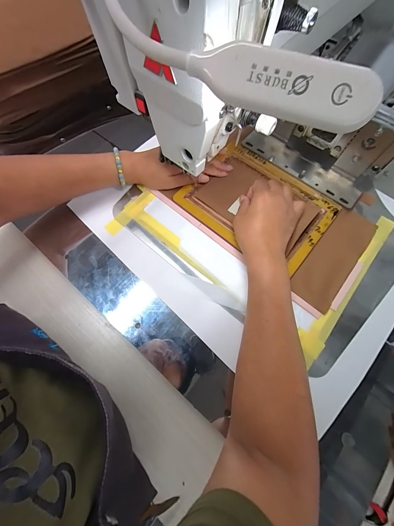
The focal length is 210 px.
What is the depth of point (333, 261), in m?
0.325
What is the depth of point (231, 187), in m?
0.353
